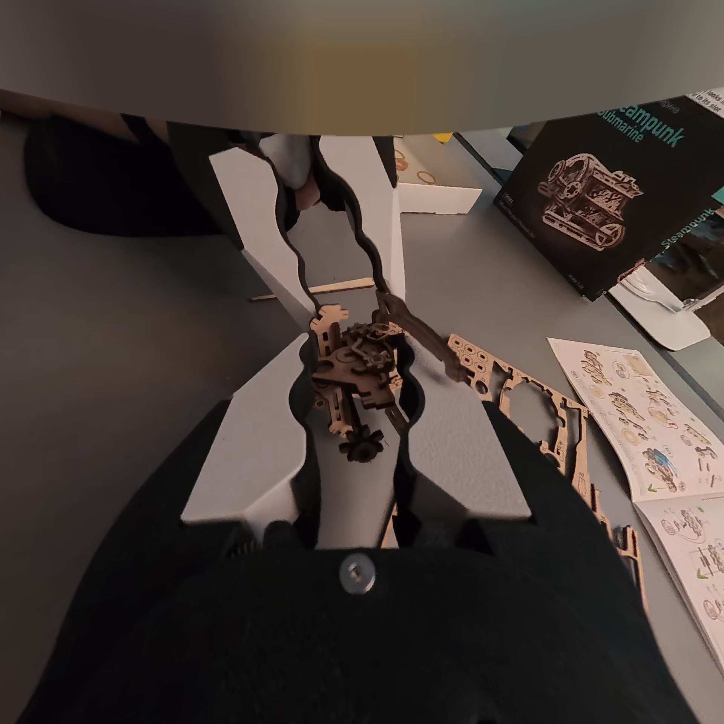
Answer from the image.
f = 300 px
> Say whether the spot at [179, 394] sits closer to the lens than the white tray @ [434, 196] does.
yep
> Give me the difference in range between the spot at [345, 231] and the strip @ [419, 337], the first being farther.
17.8 centimetres
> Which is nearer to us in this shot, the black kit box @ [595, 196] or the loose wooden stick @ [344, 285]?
the loose wooden stick
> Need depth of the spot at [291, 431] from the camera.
8.2 centimetres
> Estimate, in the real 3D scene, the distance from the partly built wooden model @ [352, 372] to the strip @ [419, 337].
3.2 centimetres
